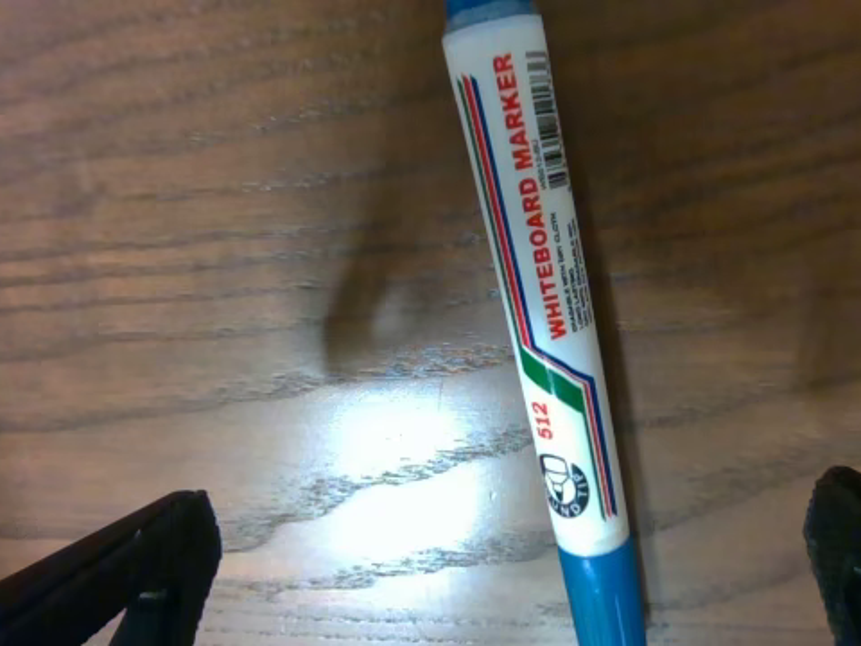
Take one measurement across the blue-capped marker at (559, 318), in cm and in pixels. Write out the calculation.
Real size ≈ 1.4 cm
Opposite edges: (509, 328), (592, 313)
Size in the image = √((592 - 509)² + (328 - 313)²) = 84 px
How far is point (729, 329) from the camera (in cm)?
10.9
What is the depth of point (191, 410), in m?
0.13
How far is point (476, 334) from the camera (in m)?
0.12
